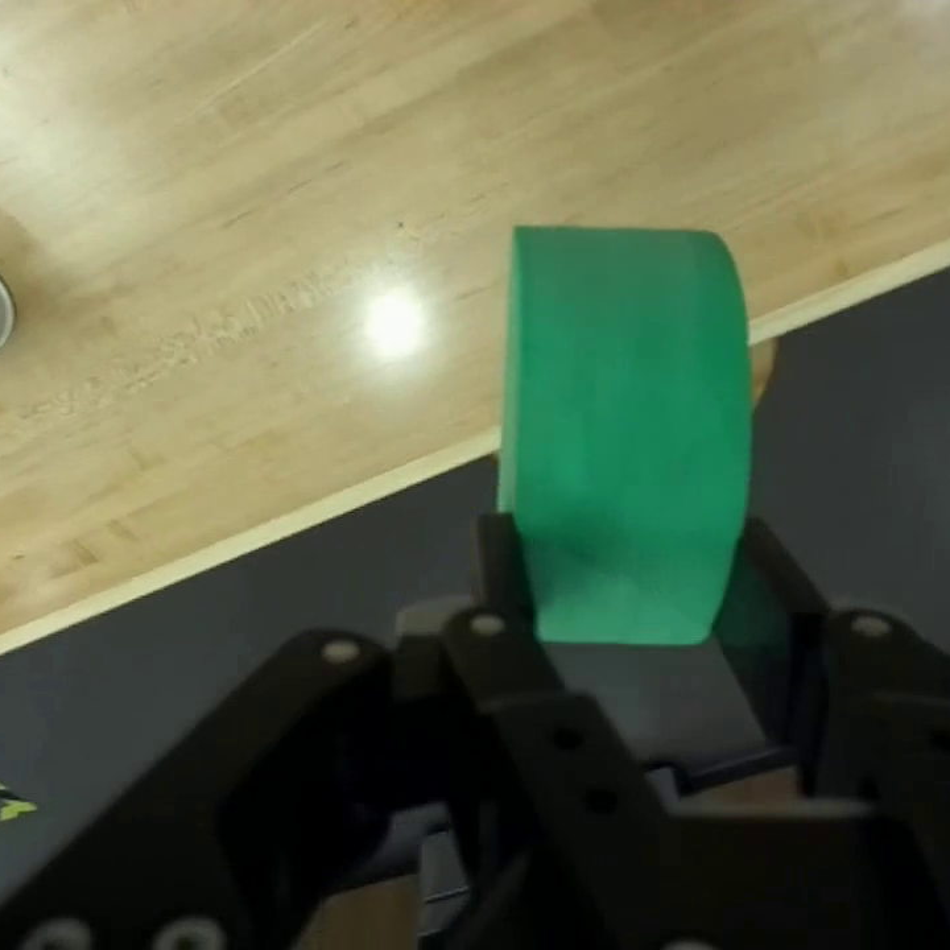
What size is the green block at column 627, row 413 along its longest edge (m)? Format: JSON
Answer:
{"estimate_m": 0.074}
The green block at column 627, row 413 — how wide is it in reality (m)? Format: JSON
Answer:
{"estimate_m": 0.039}
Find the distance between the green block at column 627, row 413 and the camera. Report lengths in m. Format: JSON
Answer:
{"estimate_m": 0.155}
